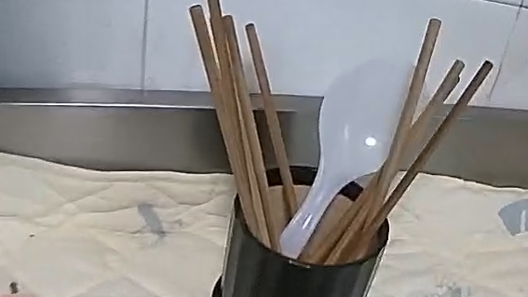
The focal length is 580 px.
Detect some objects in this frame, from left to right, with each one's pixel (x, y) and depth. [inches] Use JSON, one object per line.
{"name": "wooden chopstick", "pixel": [269, 209], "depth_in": 15.4}
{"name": "white plastic spoon", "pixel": [359, 112], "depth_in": 15.6}
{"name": "wooden chopstick", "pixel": [376, 191], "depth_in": 15.1}

